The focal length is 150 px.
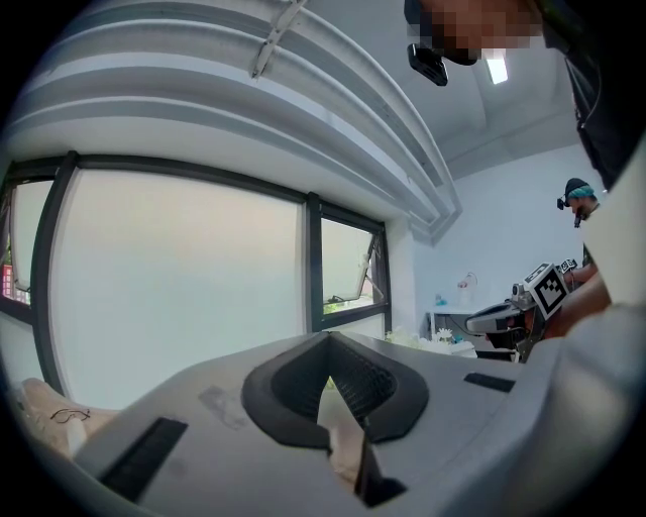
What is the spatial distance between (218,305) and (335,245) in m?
0.993

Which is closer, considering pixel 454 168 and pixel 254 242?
pixel 254 242

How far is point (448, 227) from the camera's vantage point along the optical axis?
6.121ft

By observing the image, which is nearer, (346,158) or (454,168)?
(346,158)

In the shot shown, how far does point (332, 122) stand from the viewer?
0.689 m

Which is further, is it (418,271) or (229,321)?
(418,271)

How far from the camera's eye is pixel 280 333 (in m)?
0.839

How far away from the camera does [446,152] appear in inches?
69.79

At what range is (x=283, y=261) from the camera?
934mm

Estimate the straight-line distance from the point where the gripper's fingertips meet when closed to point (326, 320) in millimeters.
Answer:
909

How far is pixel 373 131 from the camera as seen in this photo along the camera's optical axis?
2.334 ft

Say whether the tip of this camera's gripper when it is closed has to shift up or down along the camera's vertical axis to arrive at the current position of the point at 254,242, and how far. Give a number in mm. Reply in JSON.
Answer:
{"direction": "up", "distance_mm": 138}

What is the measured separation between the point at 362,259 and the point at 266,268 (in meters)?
1.043

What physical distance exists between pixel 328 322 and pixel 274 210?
815mm

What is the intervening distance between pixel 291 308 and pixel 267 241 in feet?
1.430

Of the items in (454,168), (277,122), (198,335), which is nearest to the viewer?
(198,335)

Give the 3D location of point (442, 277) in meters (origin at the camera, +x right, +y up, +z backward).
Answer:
(1.703, -0.289, -1.900)

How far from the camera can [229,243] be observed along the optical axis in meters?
0.746

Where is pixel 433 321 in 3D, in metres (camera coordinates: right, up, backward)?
(1.163, -0.694, -1.376)

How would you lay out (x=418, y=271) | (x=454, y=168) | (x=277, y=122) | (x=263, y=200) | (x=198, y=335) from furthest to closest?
(x=454, y=168) > (x=418, y=271) > (x=263, y=200) > (x=277, y=122) > (x=198, y=335)

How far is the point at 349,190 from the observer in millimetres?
996

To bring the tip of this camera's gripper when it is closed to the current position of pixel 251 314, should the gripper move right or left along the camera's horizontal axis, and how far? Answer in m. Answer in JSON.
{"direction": "left", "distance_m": 0.413}

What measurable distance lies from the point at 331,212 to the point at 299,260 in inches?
17.27

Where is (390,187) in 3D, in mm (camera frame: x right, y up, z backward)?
(606, 660, -1300)

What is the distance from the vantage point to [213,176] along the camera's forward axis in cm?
66.6

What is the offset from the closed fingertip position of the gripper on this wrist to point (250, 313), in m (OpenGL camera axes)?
(-0.417, -0.254, -0.649)

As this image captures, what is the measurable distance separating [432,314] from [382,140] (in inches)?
66.26
